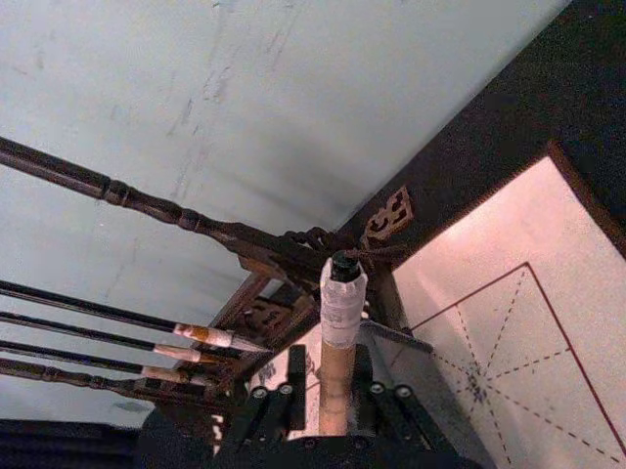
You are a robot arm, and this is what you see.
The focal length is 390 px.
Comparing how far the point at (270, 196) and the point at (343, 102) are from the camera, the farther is the point at (270, 196).
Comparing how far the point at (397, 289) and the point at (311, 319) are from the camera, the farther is the point at (311, 319).
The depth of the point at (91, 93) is 27.8 cm.
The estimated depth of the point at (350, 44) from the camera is 26.4 cm.
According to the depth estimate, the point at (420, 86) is 29.2 cm from the camera.
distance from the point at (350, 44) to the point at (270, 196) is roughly 15.8 cm
